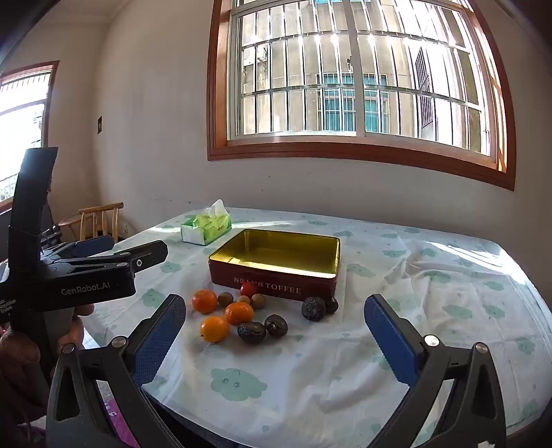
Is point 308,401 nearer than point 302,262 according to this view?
Yes

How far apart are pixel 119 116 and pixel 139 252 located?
7.042 ft

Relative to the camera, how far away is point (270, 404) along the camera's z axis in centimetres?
17.2

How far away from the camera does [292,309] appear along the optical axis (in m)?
0.325

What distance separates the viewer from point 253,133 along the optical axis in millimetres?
1082

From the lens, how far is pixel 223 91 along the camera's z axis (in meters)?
0.953

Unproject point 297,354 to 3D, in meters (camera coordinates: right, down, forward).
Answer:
(0.028, 0.152, 0.239)

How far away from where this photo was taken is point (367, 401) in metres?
0.160

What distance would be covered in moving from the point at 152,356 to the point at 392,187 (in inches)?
34.42

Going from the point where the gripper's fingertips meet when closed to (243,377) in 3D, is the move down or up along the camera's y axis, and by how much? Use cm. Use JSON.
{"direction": "down", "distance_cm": 13.1}

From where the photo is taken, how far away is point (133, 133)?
131.8 cm

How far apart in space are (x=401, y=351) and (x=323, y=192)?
33.40 inches

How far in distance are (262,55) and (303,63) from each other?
272mm

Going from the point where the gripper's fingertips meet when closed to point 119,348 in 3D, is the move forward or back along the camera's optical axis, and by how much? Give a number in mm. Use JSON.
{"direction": "back", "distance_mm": 72}

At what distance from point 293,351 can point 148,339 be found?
0.218 meters

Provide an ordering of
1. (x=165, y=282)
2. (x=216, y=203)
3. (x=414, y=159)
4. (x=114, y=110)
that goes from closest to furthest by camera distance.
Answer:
(x=165, y=282)
(x=216, y=203)
(x=414, y=159)
(x=114, y=110)

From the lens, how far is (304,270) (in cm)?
43.9

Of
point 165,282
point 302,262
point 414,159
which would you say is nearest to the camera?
point 165,282

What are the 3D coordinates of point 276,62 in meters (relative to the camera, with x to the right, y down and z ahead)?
(0.008, -0.984, 0.923)

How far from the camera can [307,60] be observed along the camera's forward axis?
857mm

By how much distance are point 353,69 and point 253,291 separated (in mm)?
993

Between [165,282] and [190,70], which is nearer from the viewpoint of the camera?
[165,282]

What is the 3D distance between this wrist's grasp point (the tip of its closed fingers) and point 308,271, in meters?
0.312

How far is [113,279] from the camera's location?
0.104 metres

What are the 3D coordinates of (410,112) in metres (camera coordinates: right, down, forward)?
(0.660, -0.598, 0.752)

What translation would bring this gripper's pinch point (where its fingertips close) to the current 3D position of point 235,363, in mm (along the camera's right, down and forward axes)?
(-50, 123, 97)

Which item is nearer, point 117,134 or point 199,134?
point 199,134
